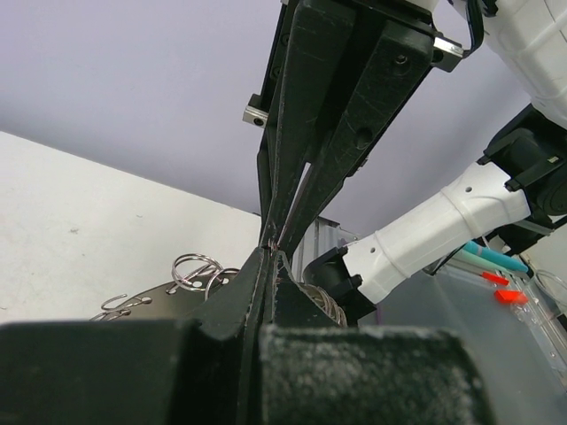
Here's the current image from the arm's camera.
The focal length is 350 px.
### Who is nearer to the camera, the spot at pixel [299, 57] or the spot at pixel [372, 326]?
spot at pixel [299, 57]

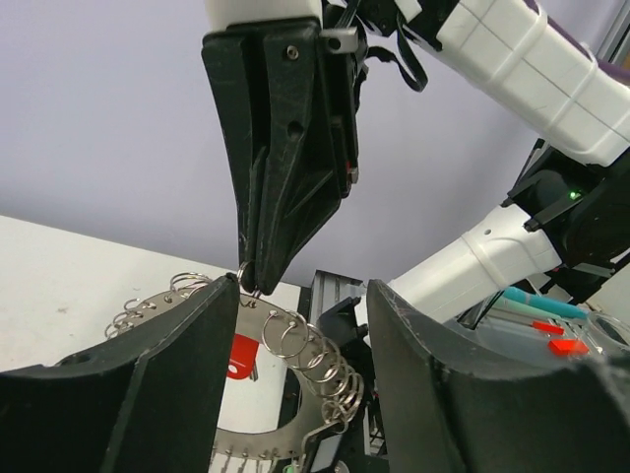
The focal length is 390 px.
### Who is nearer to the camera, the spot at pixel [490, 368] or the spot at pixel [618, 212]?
spot at pixel [490, 368]

